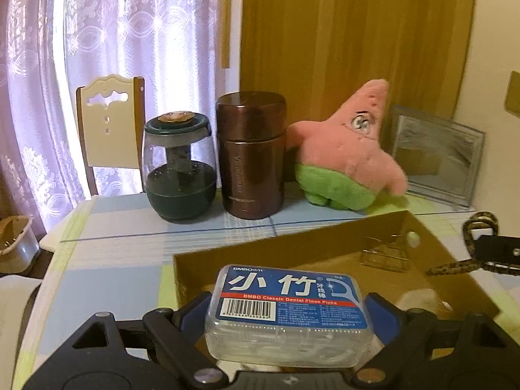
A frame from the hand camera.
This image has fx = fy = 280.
What's the spatial distance between the glossy brown metal cylinder at (251, 156) and the blue printed label at (288, 309)?
(1) 950 millimeters
(2) 652 millimeters
(3) 448 millimeters
(4) 308 millimeters
=> (4)
In the real world, how long is the blue printed label?
(1) 69 millimeters
(2) 119 millimeters
=> (1)
distance from camera to the blue printed label?
(1) 555 millimeters
(2) 266 millimeters
(3) 127 millimeters
(4) 61 millimeters
=> (3)
